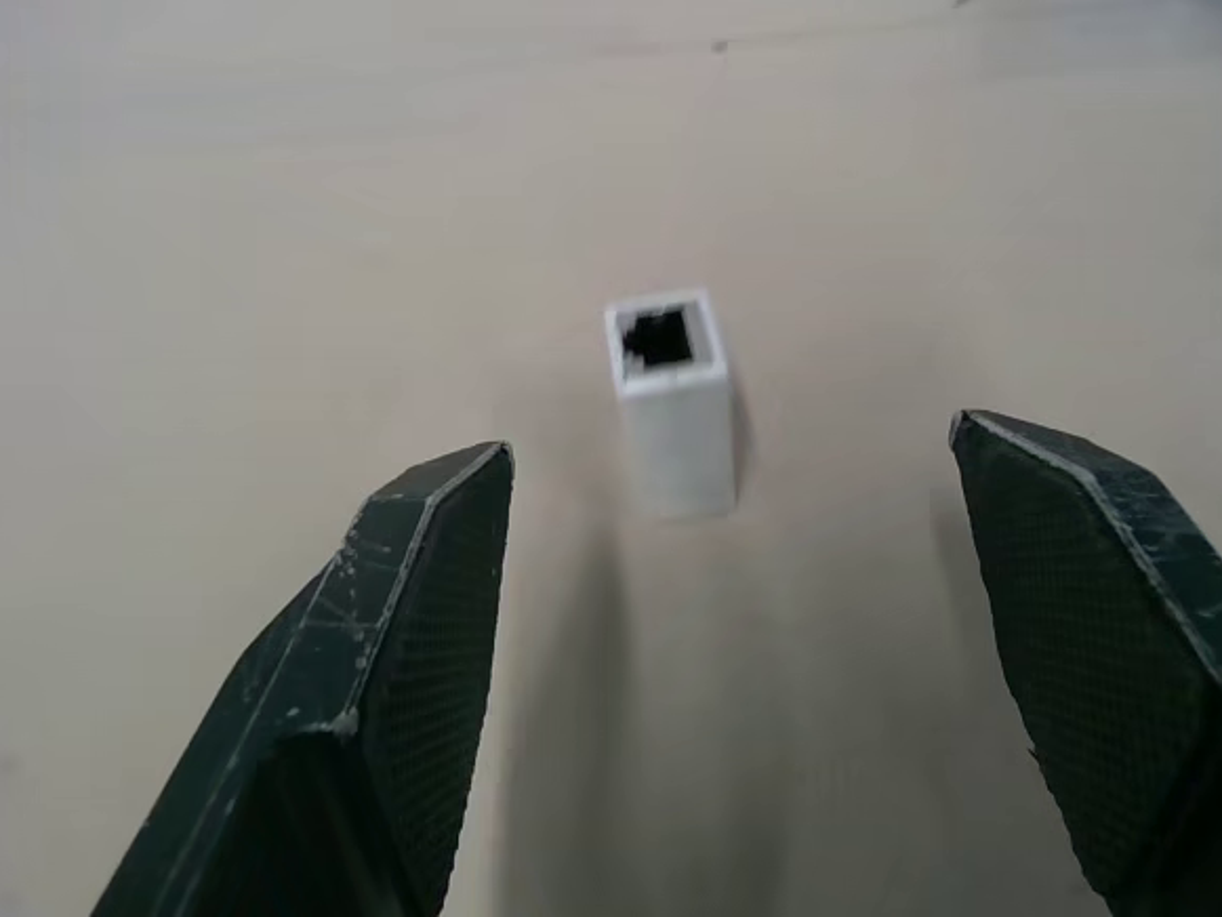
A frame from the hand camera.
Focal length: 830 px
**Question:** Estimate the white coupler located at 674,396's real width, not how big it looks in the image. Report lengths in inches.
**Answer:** About 0.6 in

